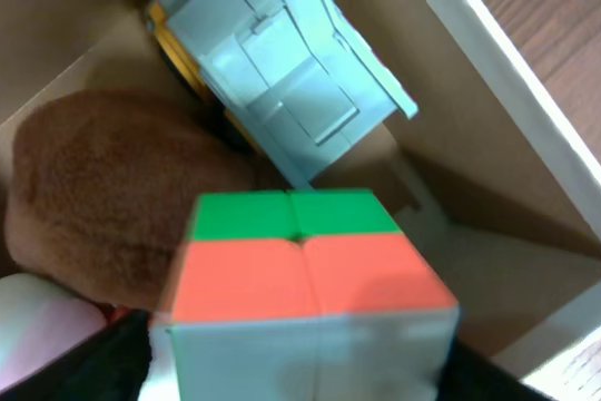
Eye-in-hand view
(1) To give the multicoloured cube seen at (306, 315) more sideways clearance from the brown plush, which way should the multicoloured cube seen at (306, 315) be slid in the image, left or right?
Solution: Right
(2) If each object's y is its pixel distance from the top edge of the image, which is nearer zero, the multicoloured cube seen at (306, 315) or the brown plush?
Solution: The brown plush
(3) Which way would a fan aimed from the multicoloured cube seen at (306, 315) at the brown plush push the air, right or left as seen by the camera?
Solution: Left
